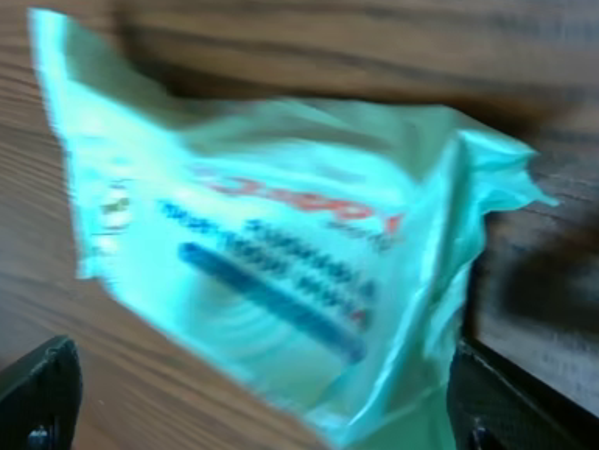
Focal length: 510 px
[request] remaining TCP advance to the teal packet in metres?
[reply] 0.019 metres
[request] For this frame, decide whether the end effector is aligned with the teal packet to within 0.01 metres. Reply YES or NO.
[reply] NO
